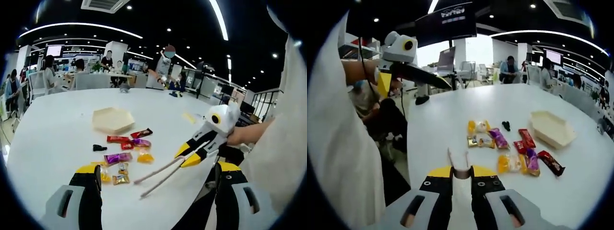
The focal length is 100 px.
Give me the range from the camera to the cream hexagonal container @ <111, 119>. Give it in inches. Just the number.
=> 18.2
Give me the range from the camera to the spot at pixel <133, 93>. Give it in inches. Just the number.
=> 41.0
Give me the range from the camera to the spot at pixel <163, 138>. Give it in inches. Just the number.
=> 17.5
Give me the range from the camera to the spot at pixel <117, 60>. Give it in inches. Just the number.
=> 177.2
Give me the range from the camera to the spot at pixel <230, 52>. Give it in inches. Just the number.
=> 96.4
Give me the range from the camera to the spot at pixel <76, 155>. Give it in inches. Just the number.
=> 9.0
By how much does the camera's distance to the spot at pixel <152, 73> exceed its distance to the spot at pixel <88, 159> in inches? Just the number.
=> 50.1
